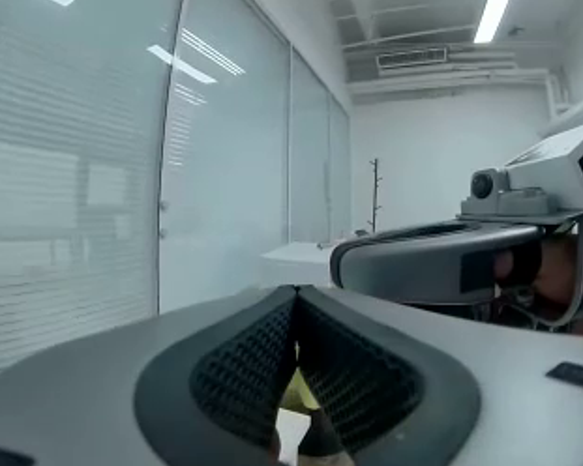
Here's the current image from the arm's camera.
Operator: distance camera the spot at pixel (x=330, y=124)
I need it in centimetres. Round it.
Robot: 265cm
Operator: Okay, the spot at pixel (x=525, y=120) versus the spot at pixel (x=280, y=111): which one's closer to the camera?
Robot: The spot at pixel (x=280, y=111)
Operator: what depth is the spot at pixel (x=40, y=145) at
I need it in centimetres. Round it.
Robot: 54cm
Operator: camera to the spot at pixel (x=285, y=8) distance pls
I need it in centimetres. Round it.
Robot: 156cm
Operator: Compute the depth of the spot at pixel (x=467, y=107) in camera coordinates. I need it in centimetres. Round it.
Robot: 307cm
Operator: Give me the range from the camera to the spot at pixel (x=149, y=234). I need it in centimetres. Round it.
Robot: 90cm
